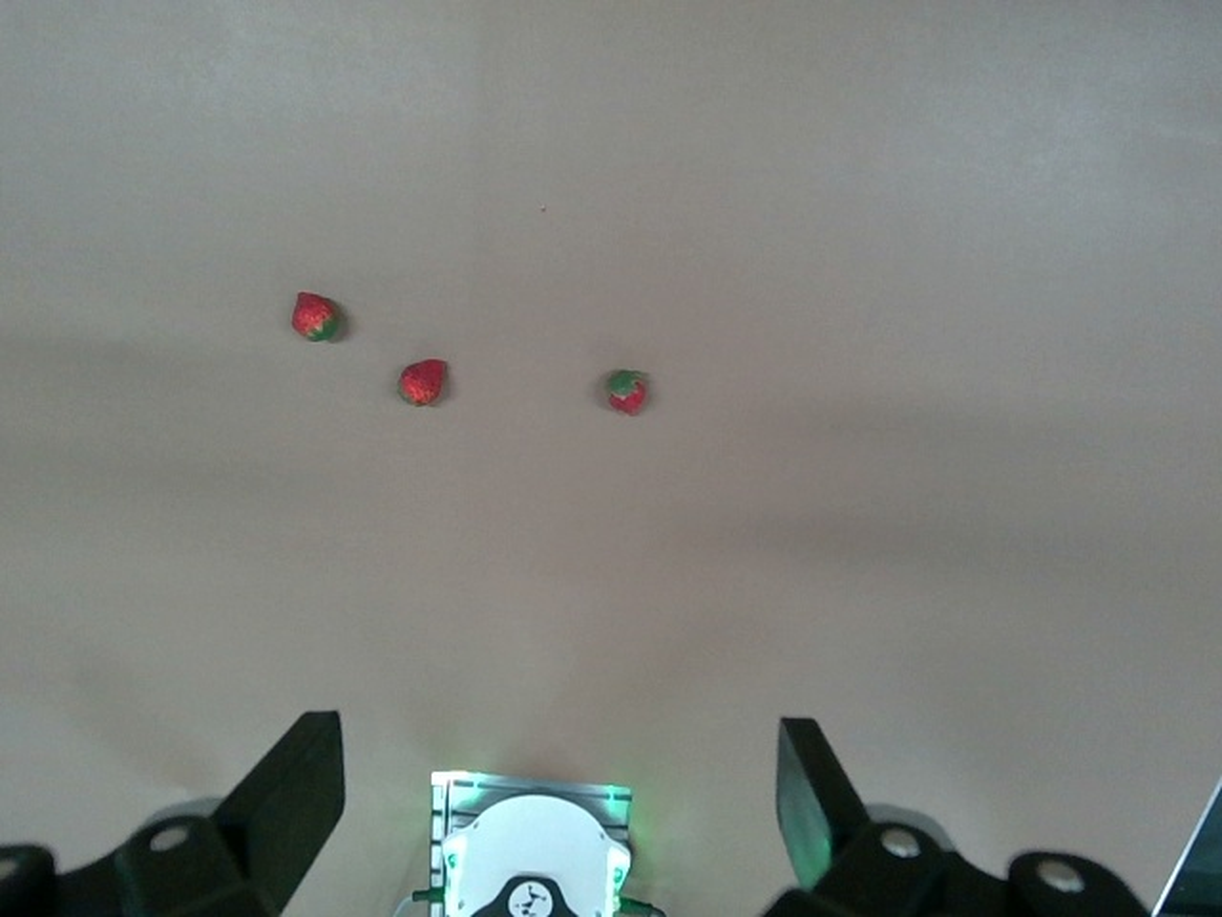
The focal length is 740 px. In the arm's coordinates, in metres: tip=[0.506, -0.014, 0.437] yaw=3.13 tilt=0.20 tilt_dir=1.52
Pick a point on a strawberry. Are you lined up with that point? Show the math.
Strawberry: pixel (422, 381)
Spot straight below the gripper: (600, 359)
Gap right in the image: about -0.136 m
Gap up in the image: about -0.011 m
Image right, in the arm's axes = (cos(yaw), sin(yaw)) = (cos(3.13), sin(3.13)) = (-1.000, 0.012)
Image up, in the arm's axes = (-sin(yaw), cos(yaw)) = (-0.012, -1.000)
Move = gap right * image right + gap up * image up = -0.136 * (-1.000, 0.012) + (-0.011) * (-0.012, -1.000) = (0.136, 0.009) m
New position = tip + move = (0.506, -0.014) + (0.136, 0.009) = (0.642, -0.005) m
Length of the move = sqrt(0.136^2 + 0.009^2) = 0.136 m
Lined up (within 0.02 m)? 0.136 >= 0.02, so no
